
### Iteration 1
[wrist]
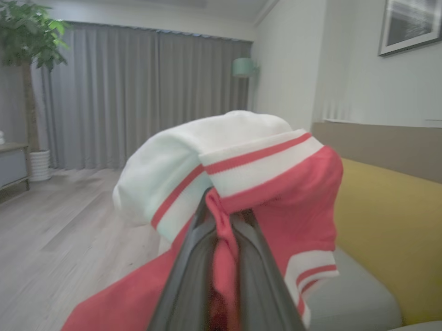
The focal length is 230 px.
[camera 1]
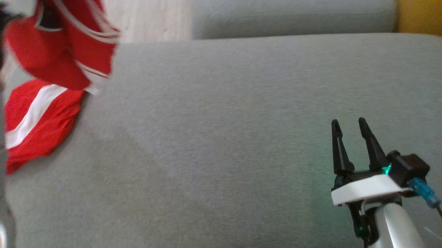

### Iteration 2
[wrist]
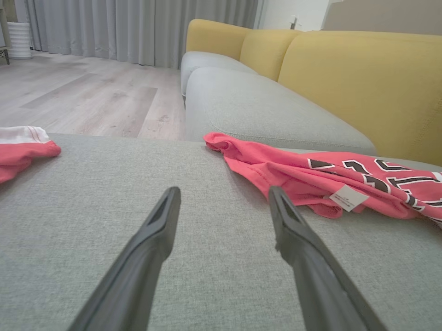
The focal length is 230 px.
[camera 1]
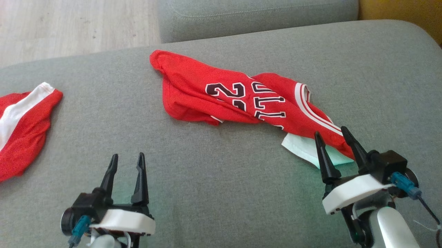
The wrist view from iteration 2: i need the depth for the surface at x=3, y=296 Roughly 0.13 m from the viewpoint.
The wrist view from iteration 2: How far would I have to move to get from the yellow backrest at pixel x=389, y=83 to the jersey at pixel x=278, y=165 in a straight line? About 0.74 m.
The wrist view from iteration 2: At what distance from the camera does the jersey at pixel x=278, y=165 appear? 0.24 m, roughly.
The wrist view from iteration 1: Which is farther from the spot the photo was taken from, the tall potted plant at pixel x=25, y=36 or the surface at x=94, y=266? The tall potted plant at pixel x=25, y=36 is deeper.
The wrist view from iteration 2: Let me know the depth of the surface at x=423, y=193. The camera is 0.25 m from the surface at x=423, y=193.
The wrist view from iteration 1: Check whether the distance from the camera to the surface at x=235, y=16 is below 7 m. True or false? true
